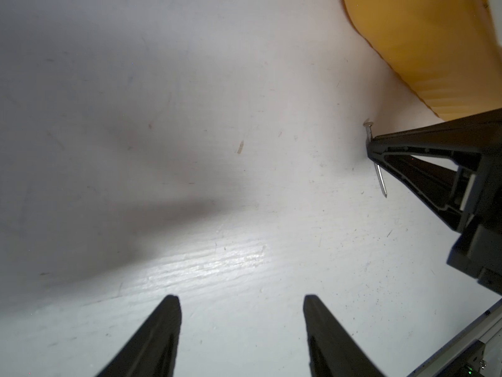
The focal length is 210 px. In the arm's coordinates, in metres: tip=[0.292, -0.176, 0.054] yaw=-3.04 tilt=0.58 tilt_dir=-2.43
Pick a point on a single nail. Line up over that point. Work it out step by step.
Single nail: pixel (381, 180)
Going straight down, the gripper lands at: (212, 261)
Error right in the picture: about 0.161 m
Error up in the picture: about 0.037 m
Picture right, in the arm's axes = (cos(yaw), sin(yaw)) = (cos(-3.04), sin(-3.04)) = (-0.995, -0.101)
Picture up, in the arm's axes = (-sin(yaw), cos(yaw)) = (0.101, -0.995)
Move = error right * picture right + error up * picture up = 0.161 * (-0.995, -0.101) + 0.037 * (0.101, -0.995) = (-0.156, -0.053) m
New position = tip + move = (0.292, -0.176) + (-0.156, -0.053) = (0.136, -0.229) m
Length of the move = sqrt((-0.156)^2 + (-0.053)^2) = 0.165 m
Lined up before the move (within 0.02 m)? 0.165 >= 0.02, so no
